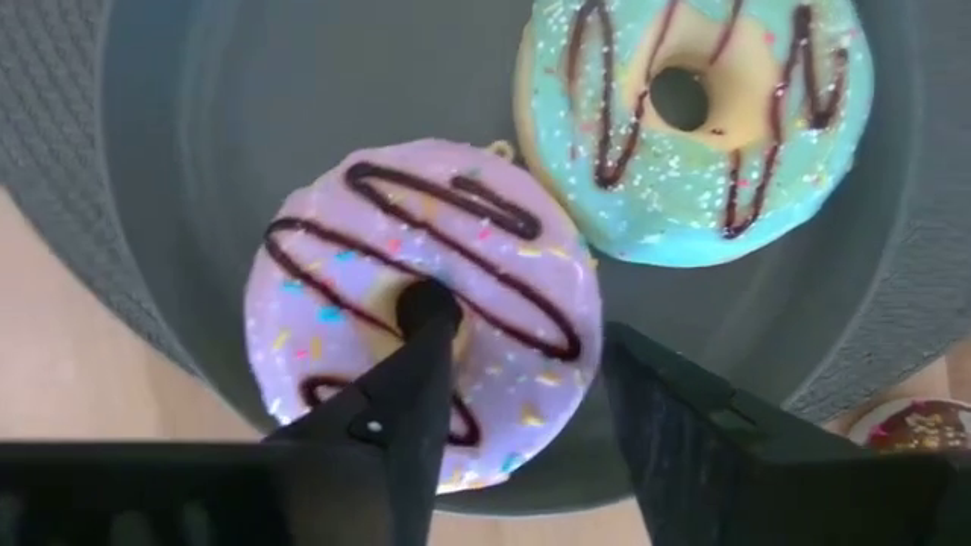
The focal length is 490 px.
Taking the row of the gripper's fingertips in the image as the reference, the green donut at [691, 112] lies above it.
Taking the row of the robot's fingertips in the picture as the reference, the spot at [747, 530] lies below it.
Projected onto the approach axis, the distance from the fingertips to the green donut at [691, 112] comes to 3.9 centimetres.
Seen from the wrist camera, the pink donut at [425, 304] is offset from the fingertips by 2.2 centimetres left.
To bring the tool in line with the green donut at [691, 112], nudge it right.
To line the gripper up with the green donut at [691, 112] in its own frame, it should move 4.3 centimetres right and 5.0 centimetres up.
